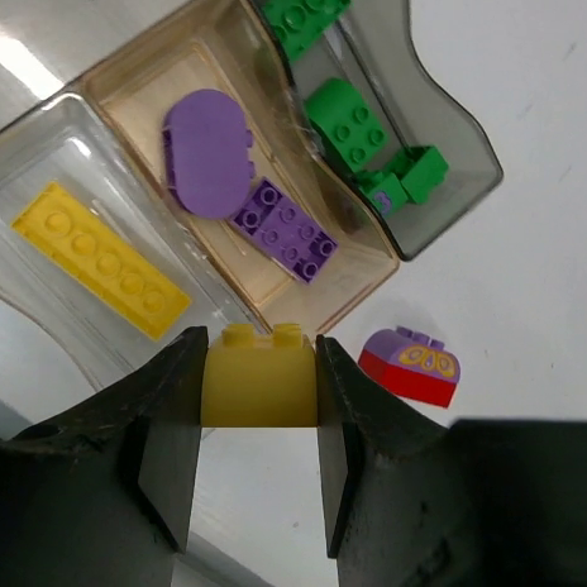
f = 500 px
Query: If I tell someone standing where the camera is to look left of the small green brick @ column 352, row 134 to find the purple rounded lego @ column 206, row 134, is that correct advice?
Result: yes
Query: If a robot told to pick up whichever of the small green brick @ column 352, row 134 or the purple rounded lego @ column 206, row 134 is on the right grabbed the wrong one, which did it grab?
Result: the purple rounded lego
